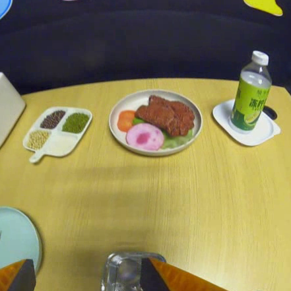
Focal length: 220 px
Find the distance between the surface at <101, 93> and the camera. Approximately 602 millimetres
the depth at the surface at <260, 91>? Approximately 331 millimetres
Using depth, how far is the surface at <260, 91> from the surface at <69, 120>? Approximately 435 millimetres
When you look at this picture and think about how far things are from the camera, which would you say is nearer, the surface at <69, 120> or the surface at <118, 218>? The surface at <118, 218>
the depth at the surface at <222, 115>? Approximately 477 millimetres
